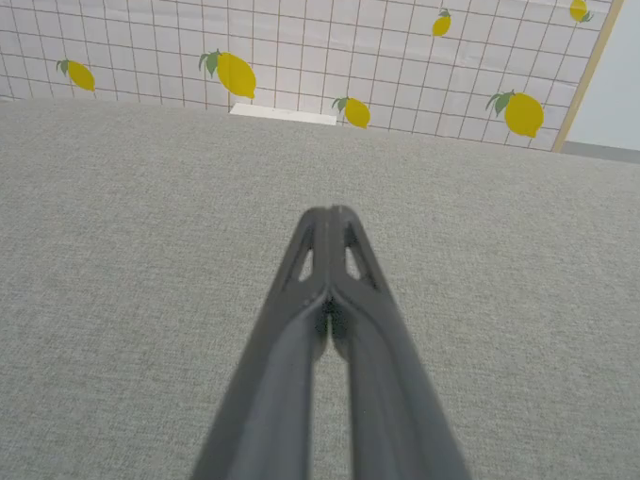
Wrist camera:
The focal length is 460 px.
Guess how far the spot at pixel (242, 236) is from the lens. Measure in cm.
29.7 cm
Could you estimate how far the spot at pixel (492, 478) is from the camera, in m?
0.200 m
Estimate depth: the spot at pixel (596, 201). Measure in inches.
14.8 in
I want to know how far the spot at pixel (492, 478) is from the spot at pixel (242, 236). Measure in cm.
18.4 cm
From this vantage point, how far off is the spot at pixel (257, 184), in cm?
34.6 cm
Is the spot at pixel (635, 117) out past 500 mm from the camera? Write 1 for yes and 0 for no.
1
